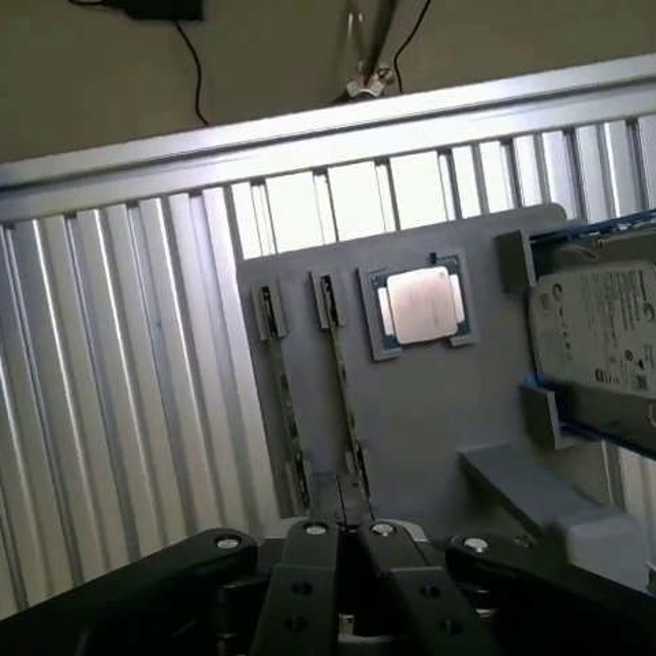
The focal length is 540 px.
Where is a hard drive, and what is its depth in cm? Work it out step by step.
Pixel: (627, 299)
Endpoints: (629, 223), (629, 444)
Apparent size = 444 − 223 = 221 px
Physical size ≈ 10.4 cm
Depth = focal length × physical size ÷ apparent size = 540 × 10.4 ÷ 221 = 25.4 cm
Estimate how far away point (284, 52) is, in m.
1.145
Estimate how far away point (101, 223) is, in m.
0.340
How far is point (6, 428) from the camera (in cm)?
34.5
